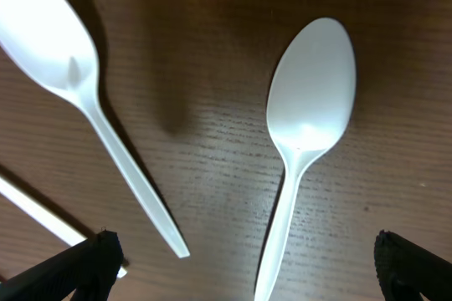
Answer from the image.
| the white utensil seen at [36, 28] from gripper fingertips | 0.12 m |
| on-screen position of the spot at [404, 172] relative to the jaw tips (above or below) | above |
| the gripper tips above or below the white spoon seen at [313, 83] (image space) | below |
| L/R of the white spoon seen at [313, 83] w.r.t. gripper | right |
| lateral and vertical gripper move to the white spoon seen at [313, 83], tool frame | 0.03 m right, 0.05 m up |
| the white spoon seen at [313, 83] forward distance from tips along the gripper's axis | 0.05 m |
